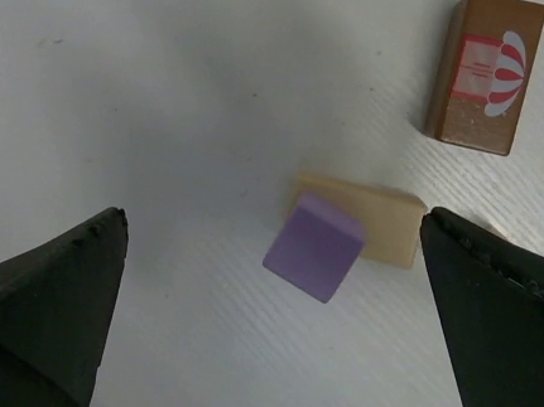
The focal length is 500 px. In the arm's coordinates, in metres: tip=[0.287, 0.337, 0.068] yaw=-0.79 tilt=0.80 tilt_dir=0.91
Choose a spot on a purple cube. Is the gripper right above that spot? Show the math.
Purple cube: at (317, 247)
Going straight down, the gripper lands at: (296, 184)
Offset right in the image ≈ 0.011 m
Offset up in the image ≈ -0.020 m
Image right, in the arm's axes = (cos(yaw), sin(yaw)) = (cos(-0.79), sin(-0.79)) = (0.704, -0.710)
Image up, in the arm's axes = (-sin(yaw), cos(yaw)) = (0.710, 0.704)
Move = offset right · image right + offset up · image up = 0.011 · (0.704, -0.710) + (-0.020) · (0.710, 0.704) = (-0.006, -0.022) m
Target = tip + move = (0.287, 0.337) + (-0.006, -0.022) = (0.281, 0.315) m
Distance to move = √((-0.006)² + (-0.022)²) = 0.023 m
Lined up (within 0.02 m)? 0.023 ≥ 0.02, so no
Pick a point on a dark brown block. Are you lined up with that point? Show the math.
Dark brown block: at (494, 33)
Going straight down, the gripper lands at: (296, 184)
Offset right in the image ≈ 0.078 m
Offset up in the image ≈ 0.062 m
Image right, in the arm's axes = (cos(yaw), sin(yaw)) = (cos(-0.79), sin(-0.79)) = (0.704, -0.710)
Image up, in the arm's axes = (-sin(yaw), cos(yaw)) = (0.710, 0.704)
Move = offset right · image right + offset up · image up = 0.078 · (0.704, -0.710) + 0.062 · (0.710, 0.704) = (0.099, -0.012) m
Target = tip + move = (0.287, 0.337) + (0.099, -0.012) = (0.386, 0.325) m
Distance to move = √(0.099² + (-0.012)²) = 0.100 m
Lined up (within 0.02 m)? 0.100 ≥ 0.02, so no
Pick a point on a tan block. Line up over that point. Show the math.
Tan block: at (390, 213)
Going straight down, the gripper lands at: (296, 184)
Offset right in the image ≈ 0.042 m
Offset up in the image ≈ -0.013 m
Image right, in the arm's axes = (cos(yaw), sin(yaw)) = (cos(-0.79), sin(-0.79)) = (0.704, -0.710)
Image up, in the arm's axes = (-sin(yaw), cos(yaw)) = (0.710, 0.704)
Move = offset right · image right + offset up · image up = 0.042 · (0.704, -0.710) + (-0.013) · (0.710, 0.704) = (0.020, -0.039) m
Target = tip + move = (0.287, 0.337) + (0.020, -0.039) = (0.307, 0.298) m
Distance to move = √(0.020² + (-0.039)²) = 0.044 m
Lined up before the move (within 0.02 m)? 0.044 ≥ 0.02, so no
